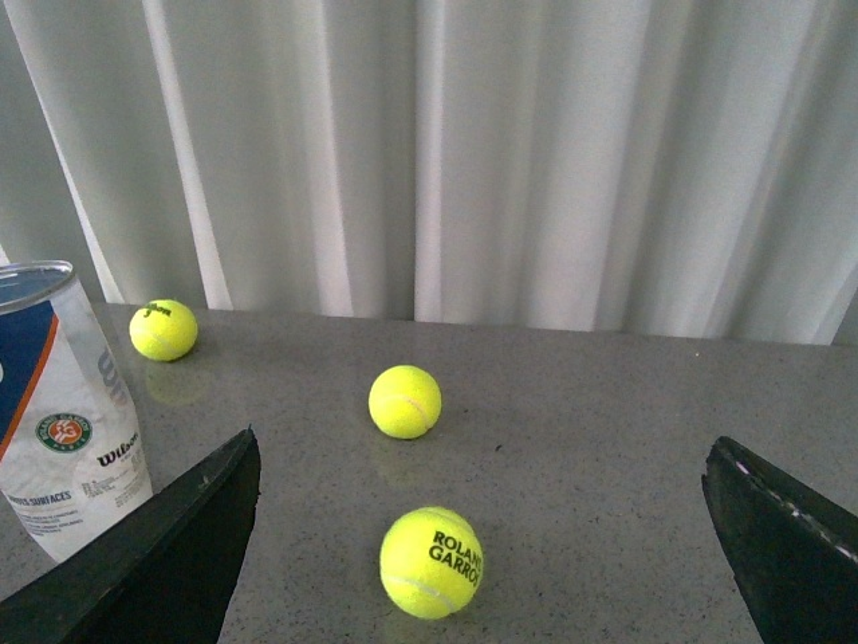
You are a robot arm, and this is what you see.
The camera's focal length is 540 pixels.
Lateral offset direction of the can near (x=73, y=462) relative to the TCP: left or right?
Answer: left
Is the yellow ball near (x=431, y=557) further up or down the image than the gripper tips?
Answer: down
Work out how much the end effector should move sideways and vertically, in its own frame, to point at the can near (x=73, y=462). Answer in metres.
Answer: left 0.212 m, down 0.147 m
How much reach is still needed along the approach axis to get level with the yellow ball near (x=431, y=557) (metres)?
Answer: 0.137 m
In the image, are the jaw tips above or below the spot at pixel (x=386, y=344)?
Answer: below
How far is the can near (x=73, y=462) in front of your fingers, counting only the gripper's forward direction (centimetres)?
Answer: 14.6 cm
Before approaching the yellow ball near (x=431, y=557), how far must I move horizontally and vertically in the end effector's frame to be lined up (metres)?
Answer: left 0.007 m, down 0.216 m
